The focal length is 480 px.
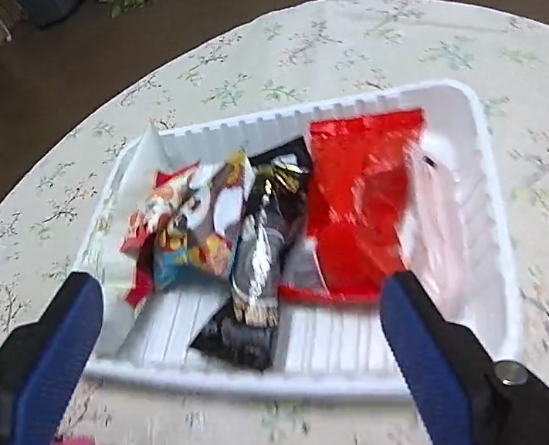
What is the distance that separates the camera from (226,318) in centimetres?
25.7

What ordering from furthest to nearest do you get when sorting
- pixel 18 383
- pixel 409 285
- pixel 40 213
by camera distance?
pixel 40 213, pixel 409 285, pixel 18 383

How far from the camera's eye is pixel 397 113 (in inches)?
10.58

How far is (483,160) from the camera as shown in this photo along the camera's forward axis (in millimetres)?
247

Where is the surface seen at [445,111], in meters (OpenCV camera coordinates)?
(0.114, -0.070, 0.292)

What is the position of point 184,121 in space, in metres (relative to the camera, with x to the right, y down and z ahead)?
(-0.082, -0.092, 0.419)

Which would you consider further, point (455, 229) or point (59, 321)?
point (455, 229)

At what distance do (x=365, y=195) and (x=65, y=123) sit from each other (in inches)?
61.23

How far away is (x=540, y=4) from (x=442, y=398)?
1.286 meters

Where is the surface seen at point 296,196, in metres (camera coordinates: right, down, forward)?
(0.013, -0.015, 0.279)

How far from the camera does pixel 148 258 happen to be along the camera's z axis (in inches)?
12.11

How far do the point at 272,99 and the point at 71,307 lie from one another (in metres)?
0.322

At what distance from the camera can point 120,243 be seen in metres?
0.302

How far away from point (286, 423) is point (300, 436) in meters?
0.011

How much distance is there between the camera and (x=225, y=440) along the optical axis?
0.794ft

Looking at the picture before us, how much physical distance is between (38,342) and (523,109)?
0.314m

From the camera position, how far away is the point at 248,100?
0.400m

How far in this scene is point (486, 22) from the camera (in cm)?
34.5

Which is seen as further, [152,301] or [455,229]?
[152,301]

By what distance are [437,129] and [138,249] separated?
0.214 meters

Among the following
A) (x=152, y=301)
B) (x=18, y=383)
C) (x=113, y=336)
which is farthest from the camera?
(x=152, y=301)

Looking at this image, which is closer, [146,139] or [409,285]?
[409,285]

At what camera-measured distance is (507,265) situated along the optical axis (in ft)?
0.688
